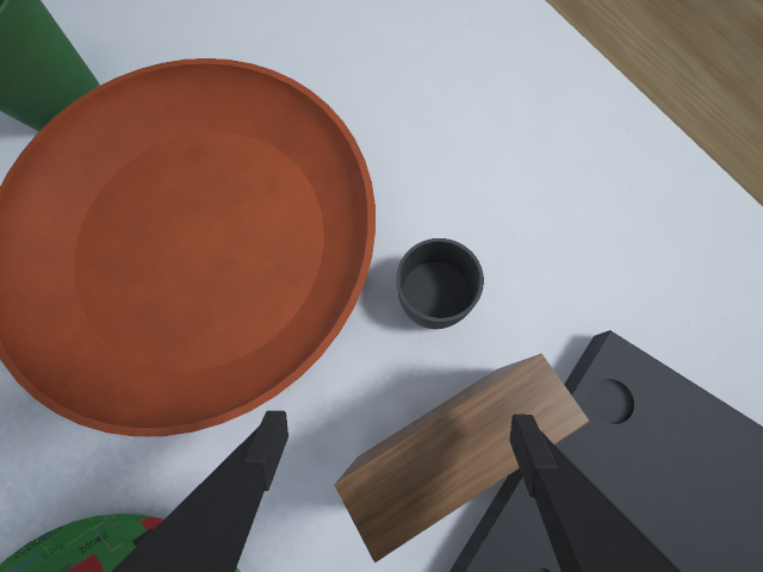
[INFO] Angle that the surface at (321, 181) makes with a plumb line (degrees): 59
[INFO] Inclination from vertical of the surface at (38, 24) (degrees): 8
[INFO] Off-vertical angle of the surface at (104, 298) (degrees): 90
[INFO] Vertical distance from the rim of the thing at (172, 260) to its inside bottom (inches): 1.1
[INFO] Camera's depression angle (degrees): 75
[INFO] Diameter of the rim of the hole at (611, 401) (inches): 0.9
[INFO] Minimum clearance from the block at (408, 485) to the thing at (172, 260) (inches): 2.0
